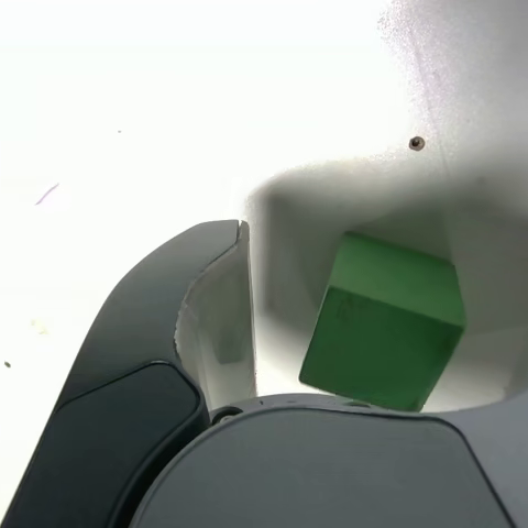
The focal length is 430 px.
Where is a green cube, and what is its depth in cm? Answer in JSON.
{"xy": [385, 323], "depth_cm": 12.5}
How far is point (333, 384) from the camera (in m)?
0.140
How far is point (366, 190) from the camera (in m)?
0.147
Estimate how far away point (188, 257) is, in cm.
9.9
